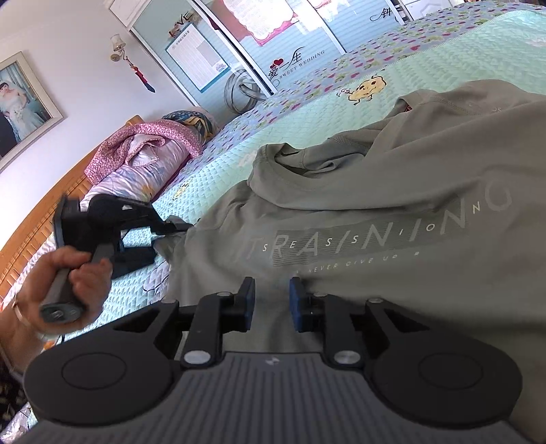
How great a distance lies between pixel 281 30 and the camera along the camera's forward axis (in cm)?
156.3

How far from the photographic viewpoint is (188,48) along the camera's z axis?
1832mm

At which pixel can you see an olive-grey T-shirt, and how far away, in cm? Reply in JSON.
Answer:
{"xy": [392, 204], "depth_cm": 13.0}

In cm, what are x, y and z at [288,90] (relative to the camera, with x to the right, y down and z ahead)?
(5.7, -53.5, 92.7)

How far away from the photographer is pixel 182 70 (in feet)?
6.609

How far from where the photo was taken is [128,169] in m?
0.986

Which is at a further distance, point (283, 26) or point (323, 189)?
point (283, 26)

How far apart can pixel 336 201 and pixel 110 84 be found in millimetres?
2259

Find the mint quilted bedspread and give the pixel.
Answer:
(212, 171)

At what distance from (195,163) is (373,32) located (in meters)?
1.623

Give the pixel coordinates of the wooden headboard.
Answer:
[44, 211]

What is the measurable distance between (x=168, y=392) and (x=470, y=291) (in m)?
0.106

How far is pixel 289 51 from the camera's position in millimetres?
1683

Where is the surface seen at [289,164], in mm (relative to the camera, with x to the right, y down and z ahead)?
(13, -52, 221)

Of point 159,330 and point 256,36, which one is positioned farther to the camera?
point 256,36

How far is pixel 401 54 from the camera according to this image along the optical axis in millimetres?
408

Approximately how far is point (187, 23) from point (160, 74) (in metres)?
0.568

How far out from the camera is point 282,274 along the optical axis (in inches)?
5.96

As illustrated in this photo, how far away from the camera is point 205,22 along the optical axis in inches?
63.41
